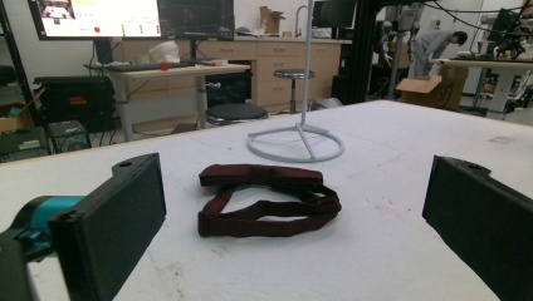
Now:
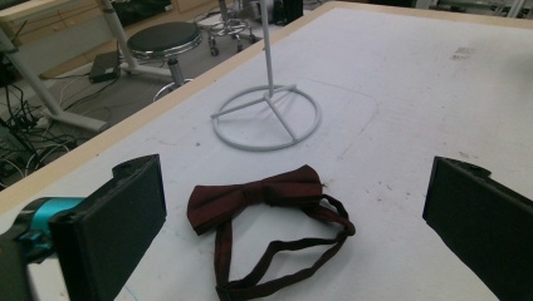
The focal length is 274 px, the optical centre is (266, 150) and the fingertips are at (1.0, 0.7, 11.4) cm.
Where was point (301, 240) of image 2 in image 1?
[286, 202]
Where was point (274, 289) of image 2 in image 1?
[249, 233]
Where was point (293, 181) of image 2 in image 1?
[297, 169]
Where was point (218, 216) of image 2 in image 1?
[224, 175]
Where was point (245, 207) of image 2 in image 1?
[250, 186]
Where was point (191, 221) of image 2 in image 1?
[201, 174]
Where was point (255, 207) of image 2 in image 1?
[259, 188]
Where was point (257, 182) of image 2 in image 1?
[265, 166]
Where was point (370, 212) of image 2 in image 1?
[364, 212]
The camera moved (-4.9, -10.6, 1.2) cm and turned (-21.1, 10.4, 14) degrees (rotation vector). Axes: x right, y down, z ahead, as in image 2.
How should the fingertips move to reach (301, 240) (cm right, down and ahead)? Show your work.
In image 1: (286, 202)
Lens distortion: small
With the camera's turn undone = (286, 202) rotated by (21.1, -10.4, -14) degrees = (236, 100)
Shift in y = 100 - 240 = -140 px
Pixels from centre = 100 - 150 = -50 px
Depth = (focal length * move down - pixels from centre * move ahead) / shift = (274 * (-10.6) - (-50) * 1.2) / (-140) = (-2904.4 - (-60)) / (-140) = -2844.4 / (-140) = 20.3 cm
Right of the camera = (x - centre x) * depth / focal length = (301 - 266) * 20.3 / 274 = 2.6 cm
Down from the camera = (y - centre y) * depth / focal length = (240 - 150) * 20.3 / 274 = 6.7 cm
From the fingertips = (right, down, depth) - fingertips = (2.6, 6.7, 20.3) - (1.0, 0.7, 11.4) = (1.6, 6.0, 8.9) cm
Is that point where the fingertips would close? no
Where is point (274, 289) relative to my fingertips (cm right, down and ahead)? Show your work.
In image 1: (249, 233)
Lens distortion: small
With the camera's turn undone = (249, 233) rotated by (21.1, -10.4, -14) degrees = (208, 139)
Shift in y = 139 - 289 = -150 px
Pixels from centre = 139 - 150 = -11 px
Depth = (focal length * move down - pixels from centre * move ahead) / shift = (274 * (-10.6) - (-11) * 1.2) / (-150) = (-2904.4 - (-13.2)) / (-150) = -2891.2 / (-150) = 19.3 cm
Right of the camera = (x - centre x) * depth / focal length = (274 - 266) * 19.3 / 274 = 0.6 cm
Down from the camera = (y - centre y) * depth / focal length = (289 - 150) * 19.3 / 274 = 9.8 cm
From the fingertips = (right, down, depth) - fingertips = (0.6, 9.8, 19.3) - (1.0, 0.7, 11.4) = (-0.4, 9.1, 7.9) cm
Is that point where the fingertips would close? no
